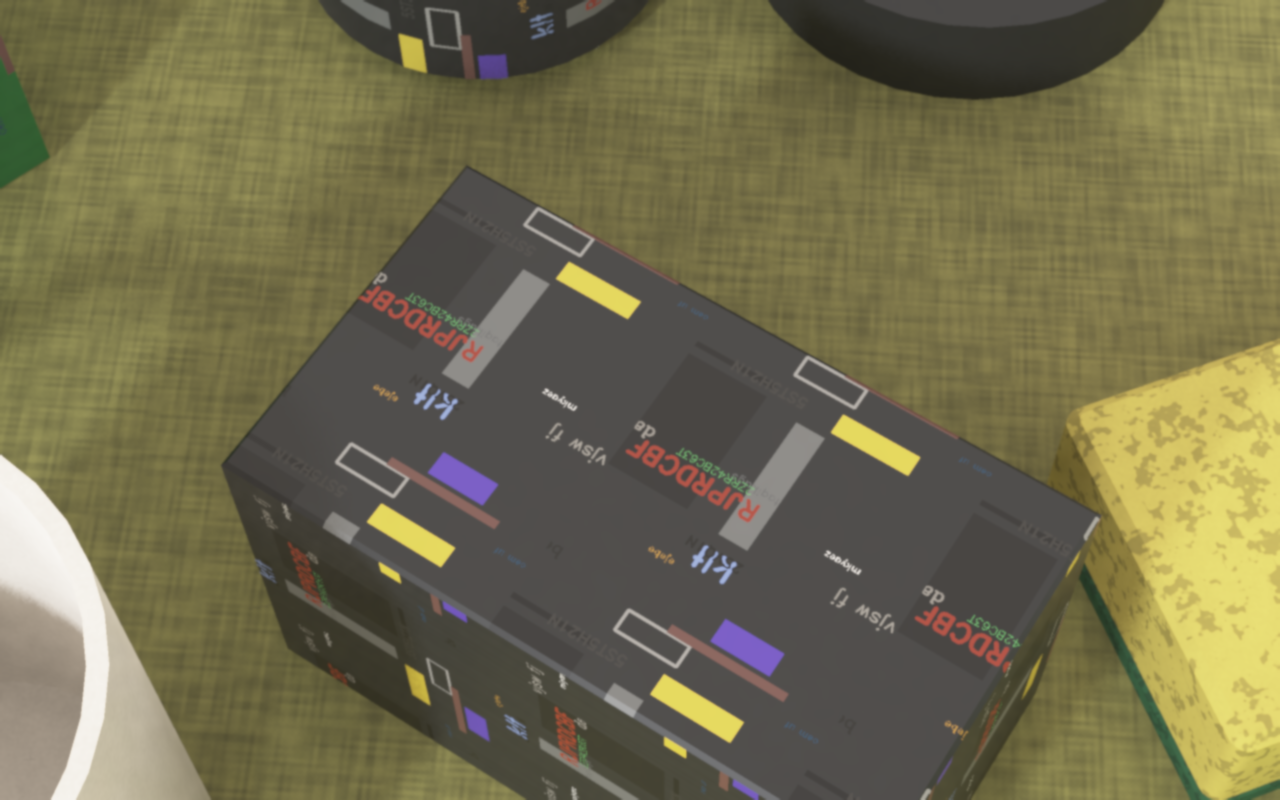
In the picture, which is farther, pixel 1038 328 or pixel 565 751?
pixel 1038 328

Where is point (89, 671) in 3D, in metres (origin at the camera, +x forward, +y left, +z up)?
(0.318, 0.073, -0.036)

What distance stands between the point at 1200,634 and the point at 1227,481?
2.9 centimetres

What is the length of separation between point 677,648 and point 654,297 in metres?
0.06

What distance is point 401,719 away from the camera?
1.378 ft

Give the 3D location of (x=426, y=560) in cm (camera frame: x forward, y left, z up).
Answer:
(35.4, 3.2, -2.4)

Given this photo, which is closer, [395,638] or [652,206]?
[395,638]

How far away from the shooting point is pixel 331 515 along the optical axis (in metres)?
0.36

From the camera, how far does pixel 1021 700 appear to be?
40.1 cm

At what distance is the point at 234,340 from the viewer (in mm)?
458

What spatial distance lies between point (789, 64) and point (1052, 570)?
0.17 m

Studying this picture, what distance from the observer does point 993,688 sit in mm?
344

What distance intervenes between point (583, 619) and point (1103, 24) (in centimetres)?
19.1

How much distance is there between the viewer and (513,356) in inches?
14.58

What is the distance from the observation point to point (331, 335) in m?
0.37

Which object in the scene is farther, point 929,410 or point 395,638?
point 929,410

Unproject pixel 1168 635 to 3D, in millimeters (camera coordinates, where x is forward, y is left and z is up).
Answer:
(396, -88, -39)

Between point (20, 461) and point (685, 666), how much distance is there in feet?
0.53

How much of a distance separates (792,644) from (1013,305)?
0.442 feet

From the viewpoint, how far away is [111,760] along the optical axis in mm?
321

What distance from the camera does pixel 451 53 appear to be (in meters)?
0.47
